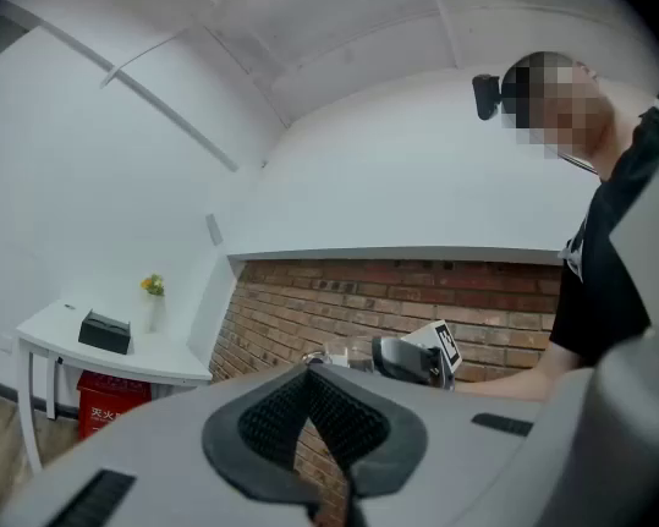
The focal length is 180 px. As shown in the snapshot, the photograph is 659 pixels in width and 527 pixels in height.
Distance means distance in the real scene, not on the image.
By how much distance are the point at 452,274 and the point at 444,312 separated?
140mm

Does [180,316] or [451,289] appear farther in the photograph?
[180,316]

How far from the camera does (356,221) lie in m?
0.728

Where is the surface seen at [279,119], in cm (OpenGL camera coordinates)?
(-48.2, 152.0, -163.9)

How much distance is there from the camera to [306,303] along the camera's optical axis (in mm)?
836

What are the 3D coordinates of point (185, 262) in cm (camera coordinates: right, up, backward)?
(-96.2, 2.4, -102.9)

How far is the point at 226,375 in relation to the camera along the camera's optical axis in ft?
2.842

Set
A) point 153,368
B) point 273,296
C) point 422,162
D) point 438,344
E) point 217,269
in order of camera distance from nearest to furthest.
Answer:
point 438,344, point 153,368, point 422,162, point 273,296, point 217,269

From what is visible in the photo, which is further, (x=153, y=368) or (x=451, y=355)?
(x=153, y=368)

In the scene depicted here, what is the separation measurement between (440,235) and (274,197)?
0.978 metres

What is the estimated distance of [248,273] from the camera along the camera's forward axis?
117.4 cm

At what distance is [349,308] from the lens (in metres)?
0.729

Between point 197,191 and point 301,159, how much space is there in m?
0.774

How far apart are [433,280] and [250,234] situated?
1.013 metres

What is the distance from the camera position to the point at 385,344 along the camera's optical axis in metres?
0.130

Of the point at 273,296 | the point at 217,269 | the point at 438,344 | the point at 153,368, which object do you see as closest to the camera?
the point at 438,344

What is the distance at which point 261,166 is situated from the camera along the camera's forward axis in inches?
58.68

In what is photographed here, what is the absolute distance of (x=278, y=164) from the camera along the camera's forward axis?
1.373 meters

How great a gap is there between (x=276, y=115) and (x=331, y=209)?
160.0 cm

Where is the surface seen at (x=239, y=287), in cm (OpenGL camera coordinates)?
(-61.7, -16.3, -116.4)

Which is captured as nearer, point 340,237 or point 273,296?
point 340,237

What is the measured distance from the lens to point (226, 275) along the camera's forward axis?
3.789ft

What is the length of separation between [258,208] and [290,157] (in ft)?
1.675
